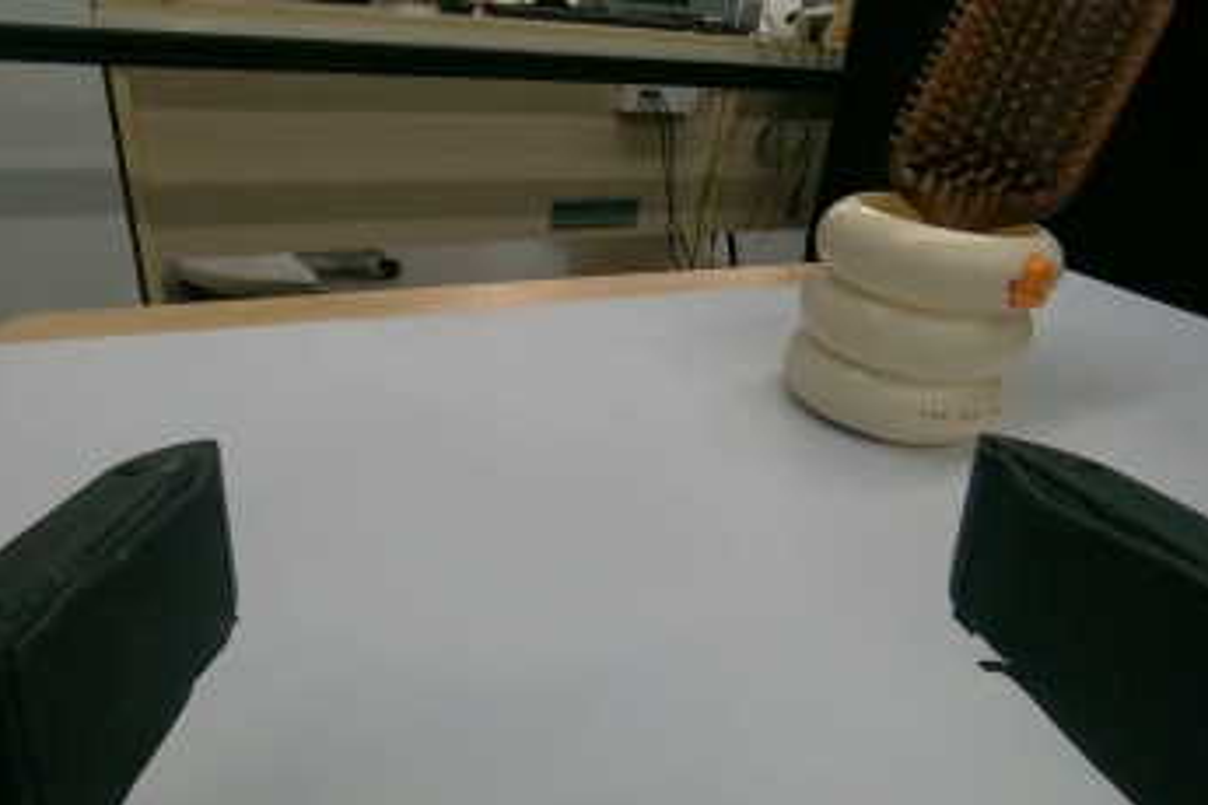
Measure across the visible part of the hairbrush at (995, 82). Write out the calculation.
Physical size ≈ 8.6 cm
Opposite edges: (932, 49), (1105, 141)
Apparent size = √((1105 - 932)² + (141 - 49)²) = 196 px
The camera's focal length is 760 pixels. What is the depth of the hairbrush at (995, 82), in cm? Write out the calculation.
Depth = focal length · physical size / apparent size = 760 · 8.6 / 196 = 33.3 cm
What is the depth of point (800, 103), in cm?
167.6
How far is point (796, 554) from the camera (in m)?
0.276
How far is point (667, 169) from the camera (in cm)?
165.4
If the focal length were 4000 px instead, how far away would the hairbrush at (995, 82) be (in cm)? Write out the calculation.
Depth = focal length · physical size / apparent size = 4000 · 8.6 / 196 = 175.5 cm
